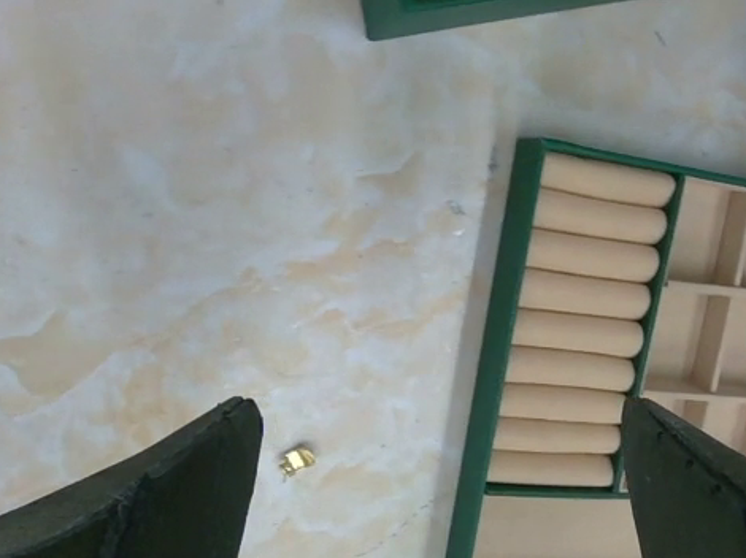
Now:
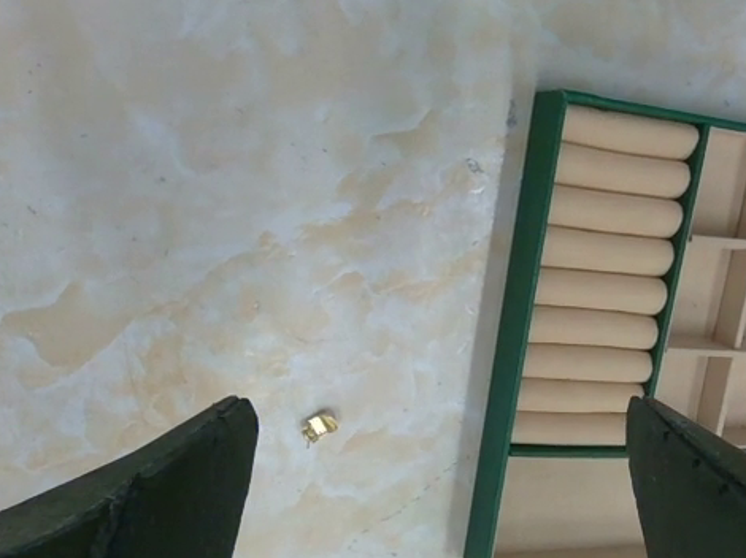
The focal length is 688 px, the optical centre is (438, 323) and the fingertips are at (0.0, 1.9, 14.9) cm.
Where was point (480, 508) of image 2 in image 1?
[456, 545]
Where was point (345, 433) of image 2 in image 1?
[323, 468]
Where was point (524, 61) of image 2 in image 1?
[506, 109]
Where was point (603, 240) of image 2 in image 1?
[581, 283]
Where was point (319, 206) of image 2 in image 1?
[303, 244]
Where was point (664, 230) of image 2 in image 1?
[641, 275]
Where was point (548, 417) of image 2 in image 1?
[524, 457]
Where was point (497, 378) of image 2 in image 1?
[475, 416]
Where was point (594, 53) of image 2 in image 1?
[574, 103]
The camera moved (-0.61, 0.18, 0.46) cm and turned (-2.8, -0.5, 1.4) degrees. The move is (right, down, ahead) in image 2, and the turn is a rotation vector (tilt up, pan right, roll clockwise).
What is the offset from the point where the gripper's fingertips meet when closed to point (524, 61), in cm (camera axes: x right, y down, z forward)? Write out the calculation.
In image 1: (506, 109)
Lens distortion: small
Without the rotation = (506, 109) rotated by (2.8, 0.5, -1.4) degrees = (507, 70)
Shift in x = 507 - 524 = -17 px
Pixels from centre = 507 - 438 = 69 px
Depth = (focal length · move right - pixels from centre · move ahead) / shift = (688 · (-0.61) - 69 · 0.46) / (-17) = (-419.68 - 31.74) / (-17) = -451.42 / (-17) = 26.6 cm
Right of the camera = (x - centre x) · depth / focal length = (524 - 438) · 26.6 / 688 = 3.3 cm
Down from the camera = (y - centre y) · depth / focal length = (61 - 323) · 26.6 / 688 = -10.1 cm
From the fingertips = (right, down, depth) - fingertips = (3.3, -10.1, 26.6) - (0.0, 1.9, 14.9) = (3.3, -12.0, 11.7) cm
Would the fingertips close on that exact spot? no
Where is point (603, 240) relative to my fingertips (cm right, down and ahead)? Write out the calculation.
In image 1: (581, 283)
Lens distortion: small
Without the rotation = (581, 283) rotated by (2.8, 0.5, -1.4) degrees = (586, 245)
Shift in x = 586 - 603 = -17 px
Pixels from centre = 586 - 438 = 148 px
Depth = (focal length · move right - pixels from centre · move ahead) / shift = (688 · (-0.61) - 148 · 0.46) / (-17) = (-419.68 - 68.08) / (-17) = -487.76 / (-17) = 28.7 cm
Right of the camera = (x - centre x) · depth / focal length = (603 - 438) · 28.7 / 688 = 6.9 cm
Down from the camera = (y - centre y) · depth / focal length = (240 - 323) · 28.7 / 688 = -3.5 cm
From the fingertips = (right, down, depth) - fingertips = (6.9, -3.5, 28.7) - (0.0, 1.9, 14.9) = (6.9, -5.4, 13.8) cm
Would the fingertips close on that exact spot? no
